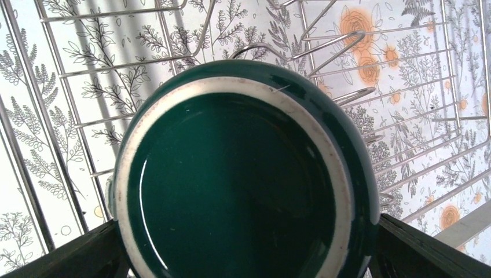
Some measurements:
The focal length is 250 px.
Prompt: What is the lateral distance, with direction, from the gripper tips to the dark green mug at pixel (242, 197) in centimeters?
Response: left by 0.3 centimeters

